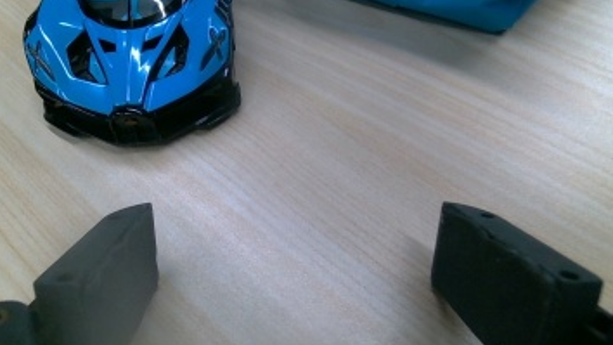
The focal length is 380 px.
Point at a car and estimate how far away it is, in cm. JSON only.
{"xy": [129, 52], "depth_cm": 11.9}
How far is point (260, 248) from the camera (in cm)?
11.0
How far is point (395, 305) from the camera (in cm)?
10.2
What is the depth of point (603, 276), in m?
0.105
